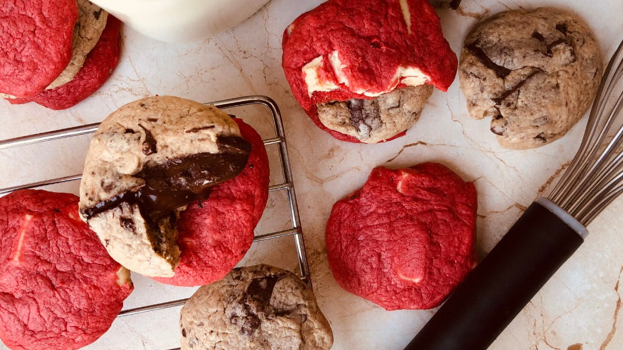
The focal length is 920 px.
**Question:** What's the distance between the red velvet cookie @ (39, 273) and the cookie with melted chocolate @ (155, 175)? [inches] Reply in plain English.
**Answer:** The straight-line distance between the red velvet cookie @ (39, 273) and the cookie with melted chocolate @ (155, 175) is 2.7 in.

**Question:** What's the z-distance of the red velvet cookie @ (39, 273) from the camera? [inches] Reply in plain English.
**Answer:** The z-distance from the camera to the red velvet cookie @ (39, 273) is 14.7 in.

**Question:** What is the true 3D distance from the surface at (540, 23) to the surface at (491, 23)? [inches] Reply in plain English.
**Answer:** The distance of the surface at (540, 23) from the surface at (491, 23) is about 0.8 in.

**Question:** What is the depth value of the cookie with melted chocolate @ (155, 175)? [inches] Reply in plain English.
**Answer:** The cookie with melted chocolate @ (155, 175) is at a depth of 13.9 in.

**Question:** distance from the surface at (231, 212) to the surface at (503, 58)? [inches] Reply in plain English.
**Answer:** As the crow flies, the surface at (231, 212) to the surface at (503, 58) is 5.4 in.

